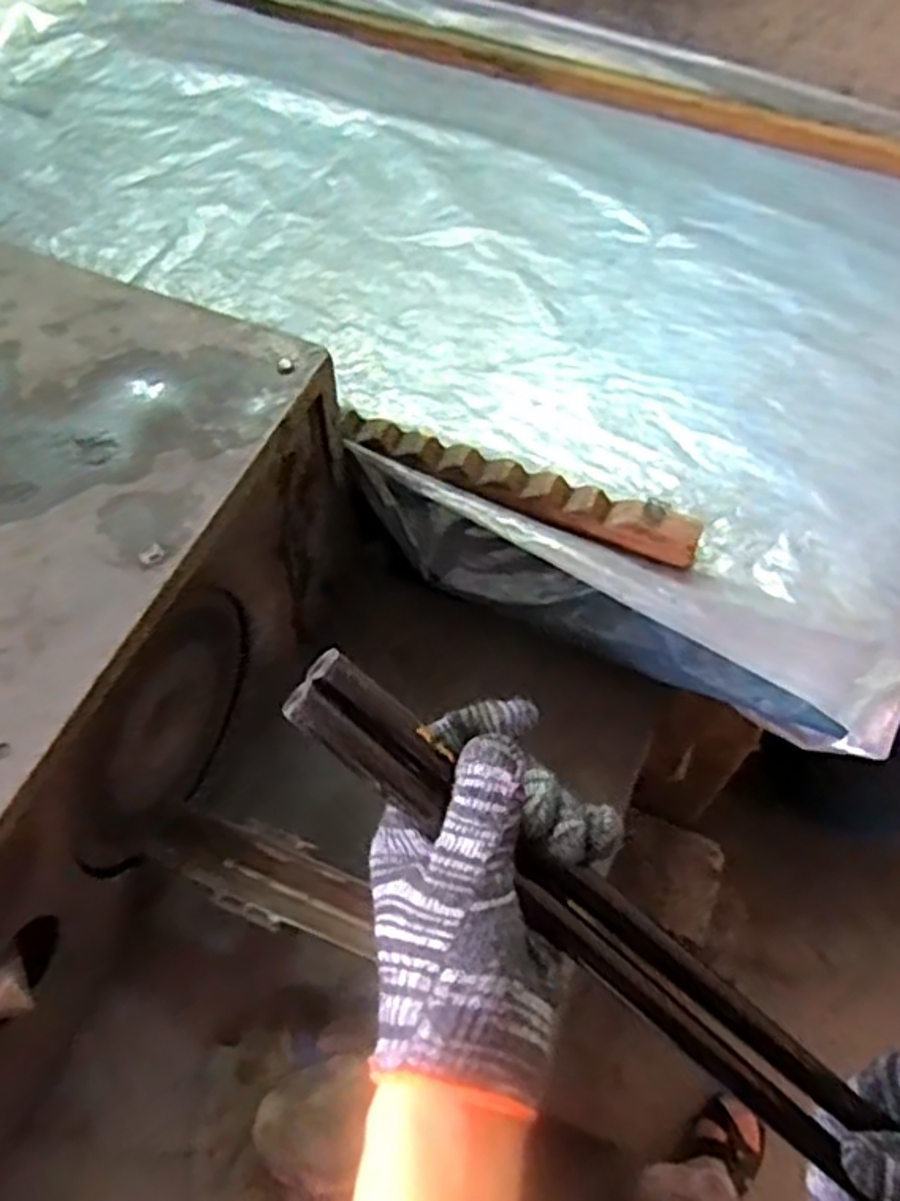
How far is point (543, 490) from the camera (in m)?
0.573
